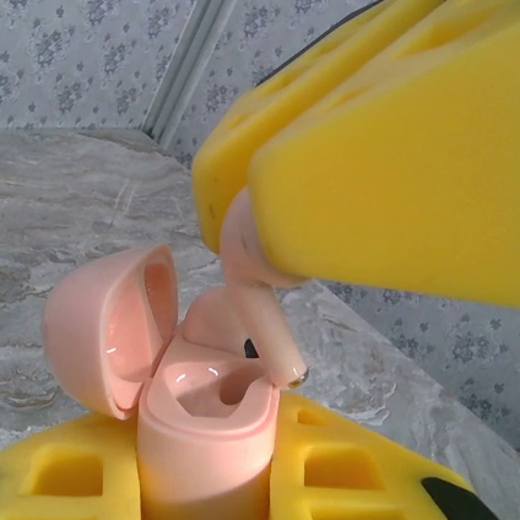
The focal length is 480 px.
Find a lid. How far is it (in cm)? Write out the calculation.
Position in the image: (110, 313)
Edges: (70, 395), (144, 247)
Size in pixels = sqrt((144 - 70)**2 + (395 - 247)**2) = 165 px
Physical size ~ 2.6 cm
Distance = focal length * physical size / size in pixels = 480 * 2.6 / 165 = 7.6 cm
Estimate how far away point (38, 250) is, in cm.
45.4
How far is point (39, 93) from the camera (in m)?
0.64
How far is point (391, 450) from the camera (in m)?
0.07
